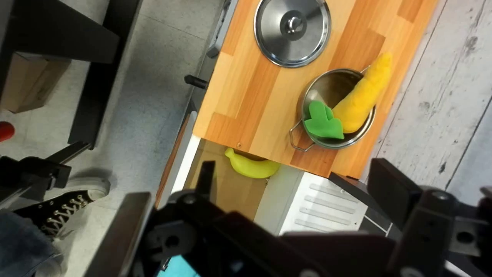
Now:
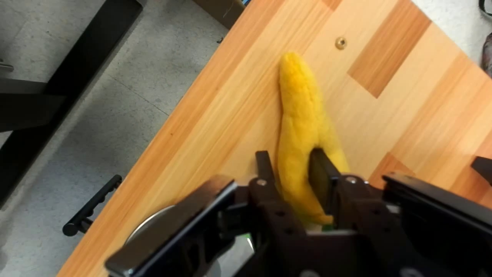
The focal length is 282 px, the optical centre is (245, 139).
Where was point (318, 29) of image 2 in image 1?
out of view
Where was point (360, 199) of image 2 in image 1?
on the gripper
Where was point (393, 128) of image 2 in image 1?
out of view
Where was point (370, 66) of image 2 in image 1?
out of view
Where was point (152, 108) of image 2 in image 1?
[185, 35]
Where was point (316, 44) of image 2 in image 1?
out of view
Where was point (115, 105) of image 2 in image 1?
[155, 40]
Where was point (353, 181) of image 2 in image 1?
on the gripper
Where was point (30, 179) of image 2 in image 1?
[108, 116]
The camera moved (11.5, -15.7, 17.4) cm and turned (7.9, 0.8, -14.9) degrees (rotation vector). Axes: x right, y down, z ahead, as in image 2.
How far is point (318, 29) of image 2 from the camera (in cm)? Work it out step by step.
Match in image 1: out of view, so can't triangulate
Depth by eye ≈ 18.6 cm
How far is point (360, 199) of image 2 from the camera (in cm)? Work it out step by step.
Match in image 1: it moves with the camera, so can't triangulate
Depth by eye ≈ 10.8 cm
